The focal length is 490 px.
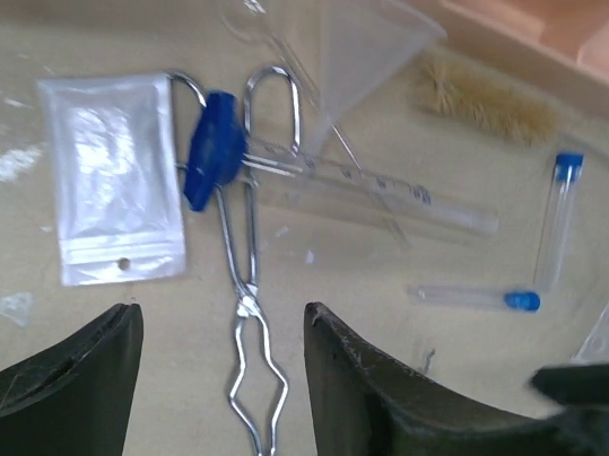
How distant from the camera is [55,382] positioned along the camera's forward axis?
8.0 centimetres

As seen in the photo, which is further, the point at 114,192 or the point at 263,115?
the point at 263,115

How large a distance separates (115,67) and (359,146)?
5.13 inches

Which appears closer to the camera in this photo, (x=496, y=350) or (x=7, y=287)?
(x=7, y=287)

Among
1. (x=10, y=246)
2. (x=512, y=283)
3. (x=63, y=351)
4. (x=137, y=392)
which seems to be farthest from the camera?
(x=512, y=283)

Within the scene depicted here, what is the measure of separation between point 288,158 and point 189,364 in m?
0.12

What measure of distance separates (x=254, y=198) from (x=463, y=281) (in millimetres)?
138

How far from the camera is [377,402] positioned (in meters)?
0.08

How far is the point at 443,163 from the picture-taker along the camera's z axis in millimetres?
284

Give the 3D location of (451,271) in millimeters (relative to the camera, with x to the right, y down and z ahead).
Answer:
(85, 26, 297)

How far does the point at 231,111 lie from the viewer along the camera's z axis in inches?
7.82

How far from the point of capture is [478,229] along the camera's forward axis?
0.30m

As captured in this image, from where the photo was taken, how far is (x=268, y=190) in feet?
0.83

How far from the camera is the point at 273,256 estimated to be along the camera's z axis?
0.852ft

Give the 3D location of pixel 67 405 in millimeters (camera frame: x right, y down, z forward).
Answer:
(-41, 31, 80)

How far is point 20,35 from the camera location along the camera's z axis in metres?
0.20

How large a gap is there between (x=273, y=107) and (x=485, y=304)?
6.89 inches

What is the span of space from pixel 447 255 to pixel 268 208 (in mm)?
113

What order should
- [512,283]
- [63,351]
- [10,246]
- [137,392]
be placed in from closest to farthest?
[63,351] → [10,246] → [137,392] → [512,283]

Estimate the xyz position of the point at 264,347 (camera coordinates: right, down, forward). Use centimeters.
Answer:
(-2.2, 6.5, 26.5)

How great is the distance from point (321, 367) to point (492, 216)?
0.21m

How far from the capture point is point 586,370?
210 mm

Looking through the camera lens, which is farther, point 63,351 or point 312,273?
point 312,273
